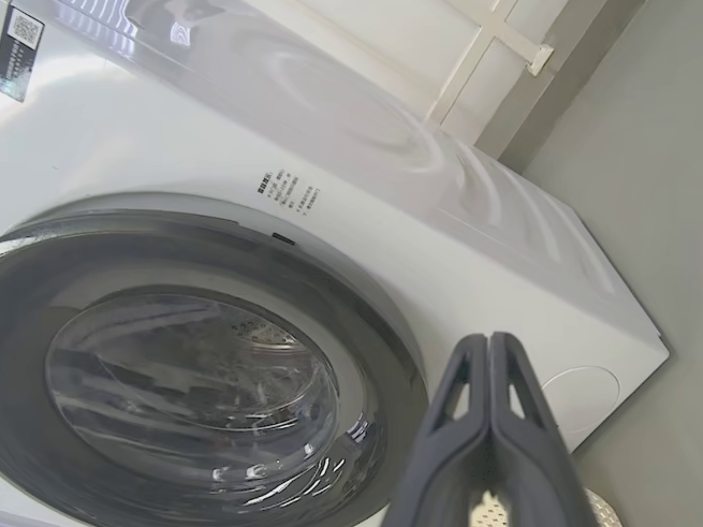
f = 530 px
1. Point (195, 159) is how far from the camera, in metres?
0.390 m.
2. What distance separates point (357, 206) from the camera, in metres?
0.395 m.
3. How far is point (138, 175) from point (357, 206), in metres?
0.147 m.
